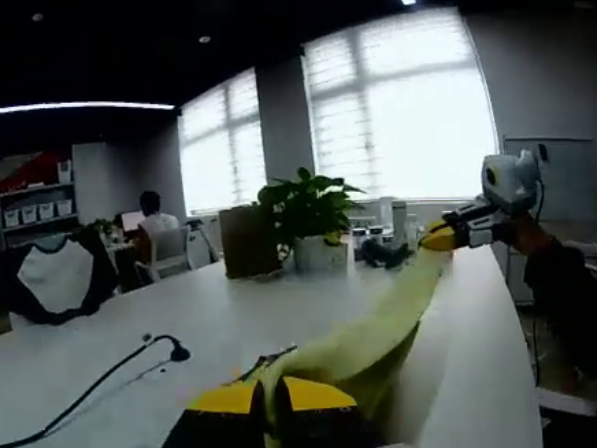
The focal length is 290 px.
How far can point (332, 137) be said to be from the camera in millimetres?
2732

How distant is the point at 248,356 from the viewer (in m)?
0.470

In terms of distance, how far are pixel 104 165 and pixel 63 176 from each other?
0.864m

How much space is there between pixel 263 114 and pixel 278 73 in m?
0.516

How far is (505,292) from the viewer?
1.974 feet

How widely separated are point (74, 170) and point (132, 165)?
3.970 feet

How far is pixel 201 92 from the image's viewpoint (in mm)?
3641

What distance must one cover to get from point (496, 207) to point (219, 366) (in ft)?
1.654

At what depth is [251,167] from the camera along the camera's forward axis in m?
3.395

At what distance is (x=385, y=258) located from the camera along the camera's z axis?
3.250 ft

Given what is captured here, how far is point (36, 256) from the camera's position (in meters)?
0.696

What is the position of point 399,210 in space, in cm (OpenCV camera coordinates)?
(42.2, -6.3, 115.6)

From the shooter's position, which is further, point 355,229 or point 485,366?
point 355,229

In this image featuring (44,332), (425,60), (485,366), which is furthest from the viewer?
(425,60)

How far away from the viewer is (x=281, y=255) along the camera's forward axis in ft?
3.992

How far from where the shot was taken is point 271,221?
1.071m

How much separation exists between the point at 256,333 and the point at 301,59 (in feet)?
9.657

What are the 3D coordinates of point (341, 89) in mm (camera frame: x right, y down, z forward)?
(438, -1317, 2583)

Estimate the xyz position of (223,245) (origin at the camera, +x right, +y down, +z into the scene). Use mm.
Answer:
(-269, 77, 1012)

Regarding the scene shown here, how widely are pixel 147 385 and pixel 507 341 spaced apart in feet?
2.099

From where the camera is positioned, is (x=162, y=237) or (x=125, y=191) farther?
(x=125, y=191)

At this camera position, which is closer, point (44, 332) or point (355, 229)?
point (44, 332)

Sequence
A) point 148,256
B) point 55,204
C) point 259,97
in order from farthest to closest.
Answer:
point 55,204
point 259,97
point 148,256
